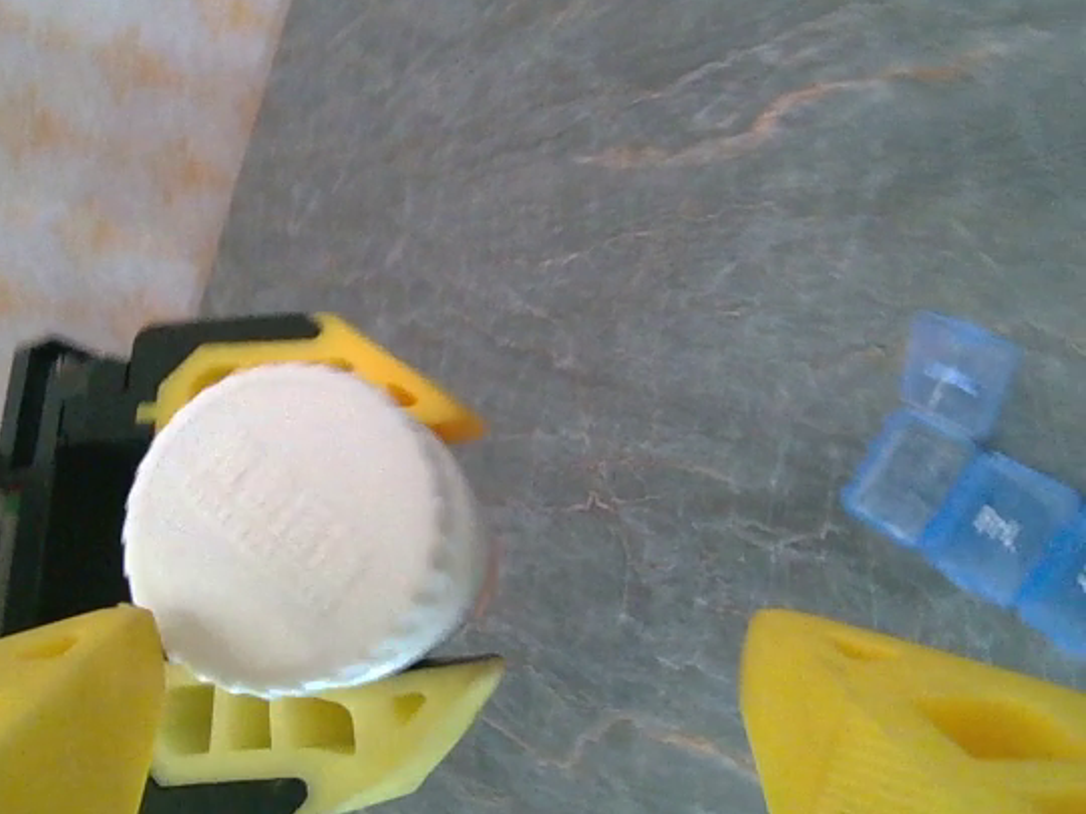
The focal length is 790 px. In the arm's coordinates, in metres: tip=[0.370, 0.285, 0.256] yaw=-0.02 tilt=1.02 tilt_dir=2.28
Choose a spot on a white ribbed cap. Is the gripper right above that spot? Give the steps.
White ribbed cap: pixel (306, 545)
Going straight down, the gripper lands at: (969, 579)
Gap right in the picture ≈ -0.016 m
Gap up in the picture ≈ 0.012 m
Picture right, in the arm's axes = (cos(yaw), sin(yaw)) = (cos(-0.02), sin(-0.02)) = (1.000, -0.020)
Picture up, in the arm's axes = (-sin(yaw), cos(yaw)) = (0.020, 1.000)
Move = gap right × picture right + gap up × picture up = -0.016 × (1.000, -0.020) + 0.012 × (0.020, 1.000) = (-0.016, 0.012) m
Goal = tip + move = (0.370, 0.285) + (-0.016, 0.012) = (0.354, 0.297) m
Length of the move = √((-0.016)² + 0.012²) = 0.02000 m
Lined up (within 0.02 m)? 0.02000 ≥ 0.02, so no
